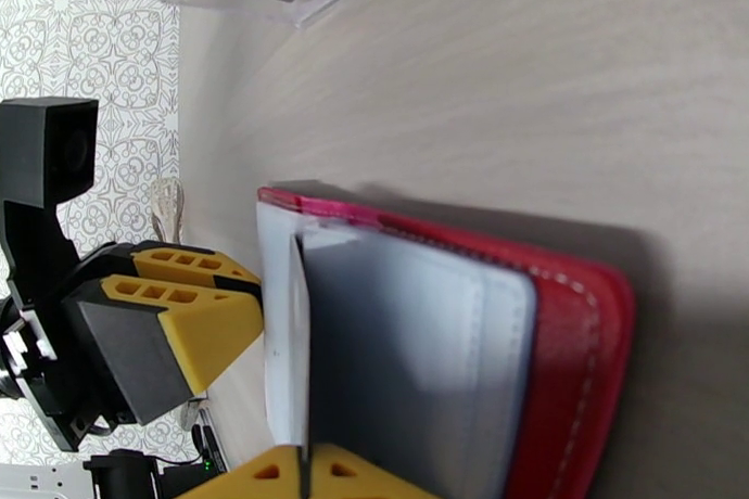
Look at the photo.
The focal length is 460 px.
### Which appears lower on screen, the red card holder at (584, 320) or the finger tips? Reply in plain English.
The finger tips are lower in the photo.

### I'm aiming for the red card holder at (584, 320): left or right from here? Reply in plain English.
Pretty sure it's right.

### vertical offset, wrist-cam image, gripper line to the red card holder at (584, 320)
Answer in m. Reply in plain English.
0.057 m up relative to the gripper axis.

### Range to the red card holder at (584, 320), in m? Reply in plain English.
Depth: 0.043 m.

